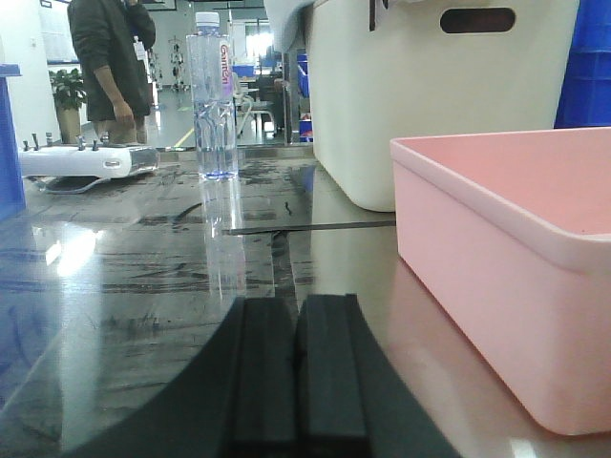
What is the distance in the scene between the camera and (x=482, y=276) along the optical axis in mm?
252

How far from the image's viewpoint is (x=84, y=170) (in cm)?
61.6

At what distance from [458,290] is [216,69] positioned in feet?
1.544

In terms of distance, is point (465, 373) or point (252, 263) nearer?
point (465, 373)

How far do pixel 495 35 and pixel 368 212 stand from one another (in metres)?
0.211

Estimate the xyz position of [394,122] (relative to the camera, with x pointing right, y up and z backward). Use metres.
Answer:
(0.100, 0.084, -0.473)

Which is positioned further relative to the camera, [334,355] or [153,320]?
[153,320]

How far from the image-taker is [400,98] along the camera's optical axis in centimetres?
46.5

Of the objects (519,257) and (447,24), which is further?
(447,24)

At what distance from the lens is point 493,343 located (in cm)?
24.9

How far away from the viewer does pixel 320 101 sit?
648 millimetres

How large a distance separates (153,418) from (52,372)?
229 millimetres

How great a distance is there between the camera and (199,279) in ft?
1.219

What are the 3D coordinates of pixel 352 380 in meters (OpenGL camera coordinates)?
(0.010, -0.029, -0.080)

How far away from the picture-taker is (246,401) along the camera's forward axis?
3.00 inches

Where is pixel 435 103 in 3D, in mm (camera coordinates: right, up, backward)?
(139, 102, -468)

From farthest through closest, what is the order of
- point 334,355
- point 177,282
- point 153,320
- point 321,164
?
point 321,164, point 177,282, point 153,320, point 334,355

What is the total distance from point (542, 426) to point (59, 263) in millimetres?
365

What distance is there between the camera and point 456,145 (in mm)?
397

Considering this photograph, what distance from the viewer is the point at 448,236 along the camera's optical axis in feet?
0.963

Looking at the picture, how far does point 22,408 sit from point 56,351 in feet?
0.159

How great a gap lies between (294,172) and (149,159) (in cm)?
21.7

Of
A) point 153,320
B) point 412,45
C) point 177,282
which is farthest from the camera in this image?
point 412,45
